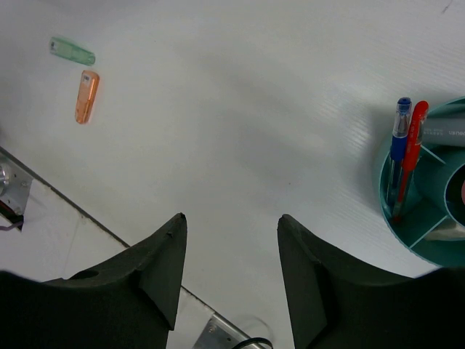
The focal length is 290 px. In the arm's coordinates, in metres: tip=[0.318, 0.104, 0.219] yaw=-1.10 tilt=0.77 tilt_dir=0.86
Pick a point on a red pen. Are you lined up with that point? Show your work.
Red pen: at (420, 112)
Going straight down, the gripper lands at: (297, 167)
Gap right in the picture ≈ 0.106 m
Gap up in the picture ≈ 0.060 m
Picture right, in the arm's axes = (cos(yaw), sin(yaw)) = (cos(-1.10), sin(-1.10)) = (0.454, -0.891)
Picture up, in the arm's axes = (-sin(yaw), cos(yaw)) = (0.891, 0.454)
Move = gap right × picture right + gap up × picture up = 0.106 × (0.454, -0.891) + 0.060 × (0.891, 0.454) = (0.102, -0.067) m
New position = tip + move = (0.318, 0.104) + (0.102, -0.067) = (0.420, 0.037) m
Distance to move = √(0.102² + (-0.067)²) = 0.122 m
Lined up (within 0.02 m)? 0.122 ≥ 0.02, so no
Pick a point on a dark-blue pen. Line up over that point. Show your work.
Dark-blue pen: at (404, 105)
Going straight down, the gripper lands at: (297, 167)
Gap right in the picture ≈ 0.092 m
Gap up in the picture ≈ 0.063 m
Picture right, in the arm's axes = (cos(yaw), sin(yaw)) = (cos(-1.10), sin(-1.10)) = (0.454, -0.891)
Picture up, in the arm's axes = (-sin(yaw), cos(yaw)) = (0.891, 0.454)
Move = gap right × picture right + gap up × picture up = 0.092 × (0.454, -0.891) + 0.063 × (0.891, 0.454) = (0.098, -0.053) m
New position = tip + move = (0.318, 0.104) + (0.098, -0.053) = (0.416, 0.051) m
Distance to move = √(0.098² + (-0.053)²) = 0.111 m
Already lined up (within 0.02 m)? 0.111 ≥ 0.02, so no
